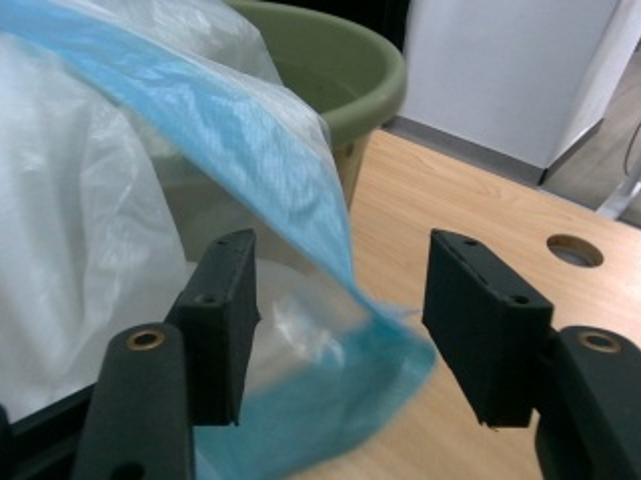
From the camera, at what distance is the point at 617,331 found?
0.341 m

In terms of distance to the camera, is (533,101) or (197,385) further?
(533,101)

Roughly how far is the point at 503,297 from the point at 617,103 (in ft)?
10.083

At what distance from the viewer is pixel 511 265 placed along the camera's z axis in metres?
0.395

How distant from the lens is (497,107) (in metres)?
1.741

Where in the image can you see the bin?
(351, 69)

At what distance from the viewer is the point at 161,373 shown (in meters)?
0.059

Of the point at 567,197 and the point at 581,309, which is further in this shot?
the point at 567,197

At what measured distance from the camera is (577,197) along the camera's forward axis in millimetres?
1686

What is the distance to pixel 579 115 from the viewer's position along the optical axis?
1.754m

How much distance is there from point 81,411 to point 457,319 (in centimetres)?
6.8

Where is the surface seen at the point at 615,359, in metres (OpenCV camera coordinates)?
(0.042, 0.017, 0.063)

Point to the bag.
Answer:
(31, 201)

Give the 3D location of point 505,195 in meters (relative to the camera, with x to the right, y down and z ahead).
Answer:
(0.205, -0.050, 0.491)

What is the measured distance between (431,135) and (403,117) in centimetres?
15.7

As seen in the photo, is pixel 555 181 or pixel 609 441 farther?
pixel 555 181

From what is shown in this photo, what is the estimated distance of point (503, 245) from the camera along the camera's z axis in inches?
16.44

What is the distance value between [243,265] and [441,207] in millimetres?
404

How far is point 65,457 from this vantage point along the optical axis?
5.9 cm
